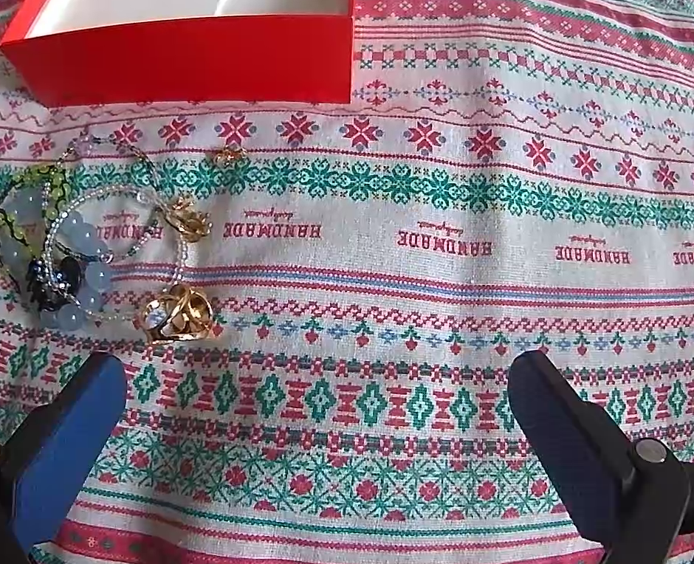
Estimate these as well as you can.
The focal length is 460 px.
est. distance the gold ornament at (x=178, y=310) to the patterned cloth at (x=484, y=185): 14 centimeters
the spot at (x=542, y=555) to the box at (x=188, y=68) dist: 25 centimeters
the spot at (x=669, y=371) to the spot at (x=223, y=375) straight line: 19 centimeters
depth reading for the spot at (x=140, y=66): 18 centimeters
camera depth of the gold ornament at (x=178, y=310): 17 centimeters
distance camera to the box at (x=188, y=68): 18 centimeters
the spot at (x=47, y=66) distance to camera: 17 centimeters
